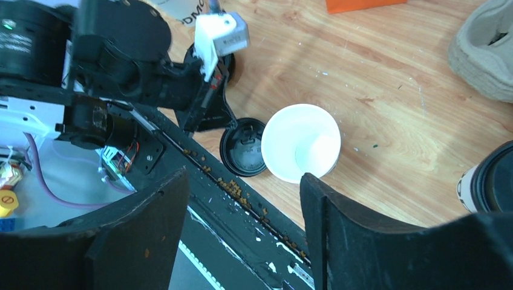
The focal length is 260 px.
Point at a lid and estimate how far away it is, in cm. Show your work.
Location: (241, 139)
Edges: (241, 118), (243, 176)
Size in pixels = √((243 − 241)² + (176 − 118)²) = 58 px
True size ≈ 9.1 cm
Depth = focal length × true size ÷ size in pixels = 260 × 9.1 ÷ 58 = 40.8 cm
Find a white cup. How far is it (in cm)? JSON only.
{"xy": [294, 135], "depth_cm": 32.7}
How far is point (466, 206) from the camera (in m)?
0.282
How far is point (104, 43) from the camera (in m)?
0.201
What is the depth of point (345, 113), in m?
0.377
